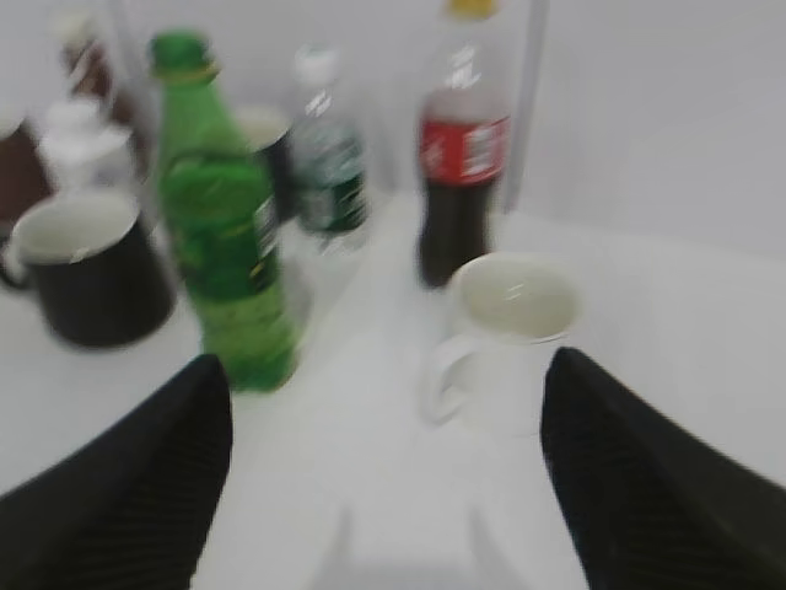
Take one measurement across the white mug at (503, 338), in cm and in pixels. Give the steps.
Actual size: about 11.0 cm
Edges: (479, 428), (526, 255)
Size in the image = sqrt((526 - 479)^2 + (428 - 255)^2) = 179 px
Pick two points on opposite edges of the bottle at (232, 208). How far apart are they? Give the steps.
Actual size: about 5.5 cm
Edges: (166, 219), (273, 202)
Size in the image = sqrt((273 - 166)^2 + (219 - 202)^2) = 108 px
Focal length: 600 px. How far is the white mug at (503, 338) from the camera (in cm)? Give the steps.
Distance = focal length * actual size / size in the image = 600 * 11.0 / 179 = 36.9 cm
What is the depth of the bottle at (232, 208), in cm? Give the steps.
Distance = focal length * actual size / size in the image = 600 * 5.5 / 108 = 30.6 cm
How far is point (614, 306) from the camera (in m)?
0.420
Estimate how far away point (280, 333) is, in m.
0.361
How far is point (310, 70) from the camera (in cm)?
43.0
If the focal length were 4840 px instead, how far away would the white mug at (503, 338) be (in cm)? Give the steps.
Distance = focal length * actual size / size in the image = 4840 * 11.0 / 179 = 297.4 cm
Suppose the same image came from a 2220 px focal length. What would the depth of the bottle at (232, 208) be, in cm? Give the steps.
Distance = focal length * actual size / size in the image = 2220 * 5.5 / 108 = 113.1 cm
